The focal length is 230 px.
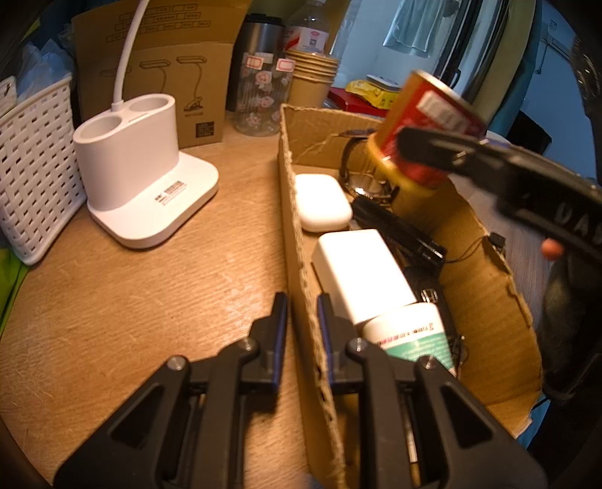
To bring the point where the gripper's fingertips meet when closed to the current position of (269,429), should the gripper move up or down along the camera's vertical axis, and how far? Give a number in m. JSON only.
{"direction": "down", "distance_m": 0.060}

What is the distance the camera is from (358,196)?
0.19 metres

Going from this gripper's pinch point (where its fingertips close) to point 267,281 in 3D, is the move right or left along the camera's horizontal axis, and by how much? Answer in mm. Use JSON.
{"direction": "left", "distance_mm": 20}

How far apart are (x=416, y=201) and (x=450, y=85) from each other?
1.15 metres

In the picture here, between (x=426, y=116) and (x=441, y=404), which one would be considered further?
(x=426, y=116)

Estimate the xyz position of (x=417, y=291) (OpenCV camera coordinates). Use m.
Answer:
(0.079, 0.033, 0.137)

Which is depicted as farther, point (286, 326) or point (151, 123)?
point (151, 123)

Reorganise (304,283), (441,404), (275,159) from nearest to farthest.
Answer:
1. (441,404)
2. (304,283)
3. (275,159)

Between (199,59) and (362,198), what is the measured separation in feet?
0.67

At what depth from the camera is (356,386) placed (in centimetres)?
6.3

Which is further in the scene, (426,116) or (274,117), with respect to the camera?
(274,117)

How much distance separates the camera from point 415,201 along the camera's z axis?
18.4 cm

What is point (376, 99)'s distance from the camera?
0.36 m

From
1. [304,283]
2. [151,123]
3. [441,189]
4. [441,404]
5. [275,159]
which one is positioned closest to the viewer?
[441,404]

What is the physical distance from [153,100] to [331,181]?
0.17 m

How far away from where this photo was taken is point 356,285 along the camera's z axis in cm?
11.9

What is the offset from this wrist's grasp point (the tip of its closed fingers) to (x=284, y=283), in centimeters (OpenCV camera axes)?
(-0.9, -0.8, 1.4)

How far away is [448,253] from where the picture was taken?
146 millimetres

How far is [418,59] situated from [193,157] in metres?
2.20

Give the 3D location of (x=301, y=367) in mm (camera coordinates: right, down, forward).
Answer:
(1, 60, 98)

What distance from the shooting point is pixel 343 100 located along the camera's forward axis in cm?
35.3

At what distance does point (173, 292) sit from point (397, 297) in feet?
0.43

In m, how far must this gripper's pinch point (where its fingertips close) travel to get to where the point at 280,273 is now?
0.03

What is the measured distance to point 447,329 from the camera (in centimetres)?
11.9

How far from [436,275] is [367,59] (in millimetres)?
2745

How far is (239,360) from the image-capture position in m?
0.07

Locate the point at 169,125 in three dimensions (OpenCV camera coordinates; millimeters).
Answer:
(-102, -91, 144)
